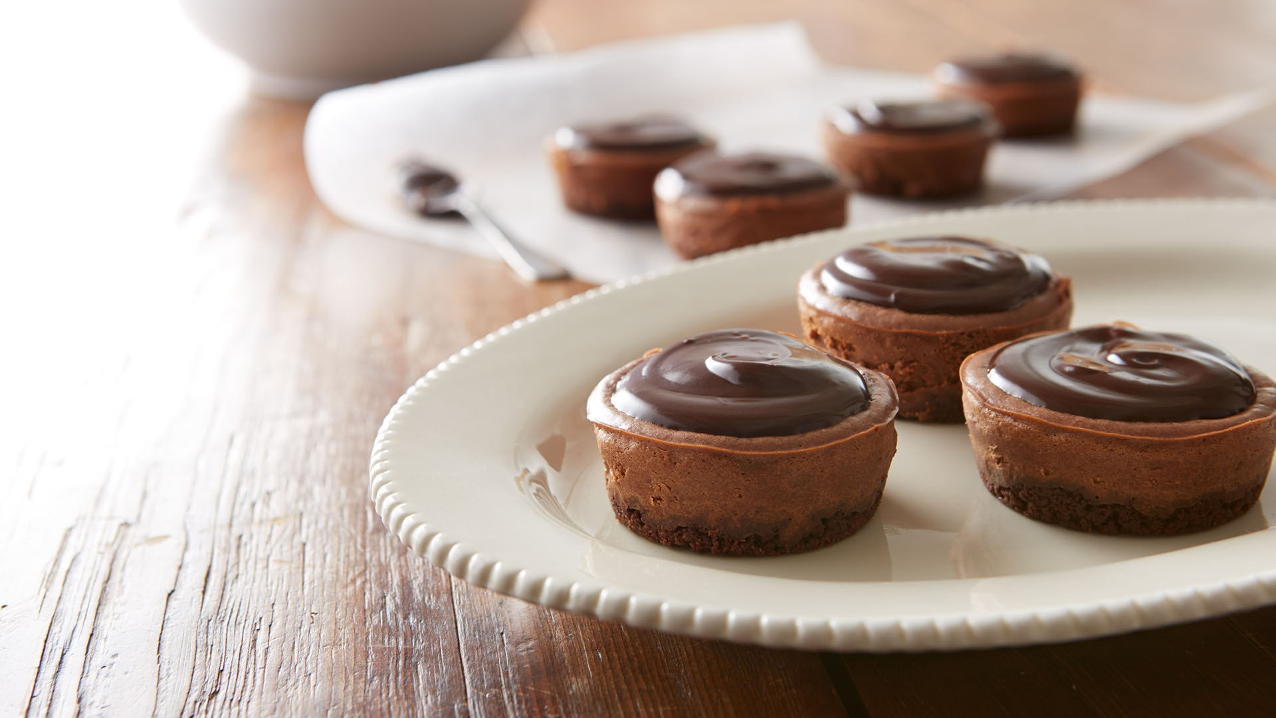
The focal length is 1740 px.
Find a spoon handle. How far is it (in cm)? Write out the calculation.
Location: (510, 244)
Edge pixels: (454, 199), (560, 278)
Apparent size = √((560 - 454)² + (278 - 199)²) = 132 px
Physical size ≈ 4.6 cm
Depth = focal length × physical size / apparent size = 1740 × 4.6 / 132 = 60.6 cm
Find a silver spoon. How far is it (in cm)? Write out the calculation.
Location: (454, 199)
Edge pixels: (401, 167), (560, 278)
Apparent size = √((560 - 401)² + (278 - 167)²) = 194 px
Physical size ≈ 7.3 cm
Depth = focal length × physical size / apparent size = 1740 × 7.3 / 194 = 65.5 cm
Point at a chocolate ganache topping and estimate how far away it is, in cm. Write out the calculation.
Location: (1123, 375)
Edge pixels: (988, 365), (1253, 383)
Apparent size = √((1253 - 988)² + (383 - 365)²) = 266 px
Physical size ≈ 6.0 cm
Depth = focal length × physical size / apparent size = 1740 × 6.0 / 266 = 39.2 cm
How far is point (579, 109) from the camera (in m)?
0.78
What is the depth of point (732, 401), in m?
0.38
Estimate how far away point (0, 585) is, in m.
0.40
